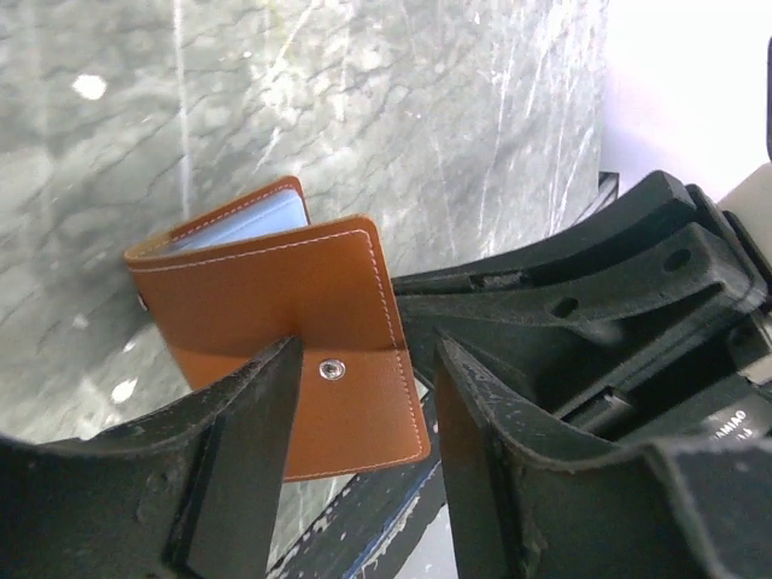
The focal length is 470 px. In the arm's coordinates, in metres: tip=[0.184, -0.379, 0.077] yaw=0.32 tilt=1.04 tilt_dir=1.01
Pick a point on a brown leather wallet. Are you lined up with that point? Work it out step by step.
Brown leather wallet: pixel (311, 282)
Going straight down, the gripper lands at: (250, 309)
Error right in the picture ≈ -0.017 m (measured parallel to the ground, though from here the point appears right of the landing spot)
Error up in the picture ≈ 0.024 m
Picture right, in the arm's axes = (cos(yaw), sin(yaw)) = (cos(0.32), sin(0.32)) = (0.949, 0.315)
Picture up, in the arm's axes = (-sin(yaw), cos(yaw)) = (-0.315, 0.949)
Move = error right * picture right + error up * picture up = -0.017 * (0.949, 0.315) + 0.024 * (-0.315, 0.949) = (-0.024, 0.017) m
Target = tip + move = (0.184, -0.379) + (-0.024, 0.017) = (0.160, -0.362) m
Length of the move = sqrt((-0.024)^2 + 0.017^2) = 0.029 m
Lined up (within 0.02 m)? 0.029 >= 0.02, so no
